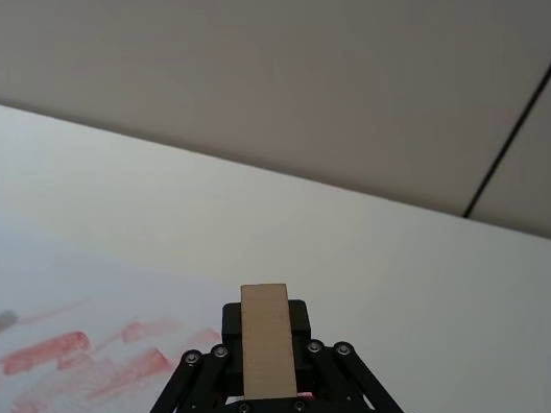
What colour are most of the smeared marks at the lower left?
pinkish red

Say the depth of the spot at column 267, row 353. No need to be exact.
15 cm

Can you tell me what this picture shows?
A black gripper with a light-brown piece between its jaws is over a white surface with smeared marks on it, with a plain grey panelled background beyond.

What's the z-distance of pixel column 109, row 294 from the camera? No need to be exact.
26 cm

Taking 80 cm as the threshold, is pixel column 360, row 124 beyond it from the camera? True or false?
false

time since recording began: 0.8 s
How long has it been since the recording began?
It has been 0.8 seconds since the recording began.

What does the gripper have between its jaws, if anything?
a flat, light-brown wooden-looking piece

